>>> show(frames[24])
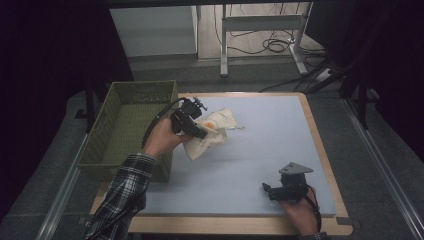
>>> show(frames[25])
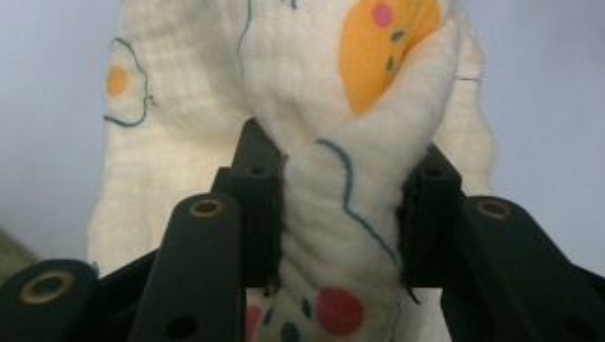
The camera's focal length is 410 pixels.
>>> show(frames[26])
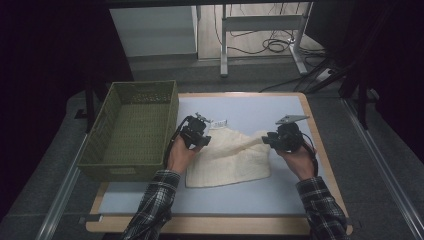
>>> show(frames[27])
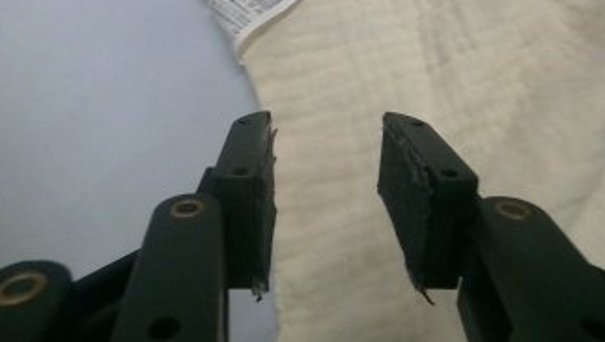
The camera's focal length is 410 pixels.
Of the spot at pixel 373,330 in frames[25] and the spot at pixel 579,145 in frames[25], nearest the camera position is the spot at pixel 373,330 in frames[25].
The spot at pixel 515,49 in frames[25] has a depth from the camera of 26 cm.
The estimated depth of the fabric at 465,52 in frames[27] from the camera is 17 cm.
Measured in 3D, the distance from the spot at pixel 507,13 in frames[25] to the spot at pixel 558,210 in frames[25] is 13 cm.
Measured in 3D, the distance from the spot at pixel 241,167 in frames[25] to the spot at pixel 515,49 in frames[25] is 24 cm.
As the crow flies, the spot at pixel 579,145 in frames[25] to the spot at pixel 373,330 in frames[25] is 24 cm.
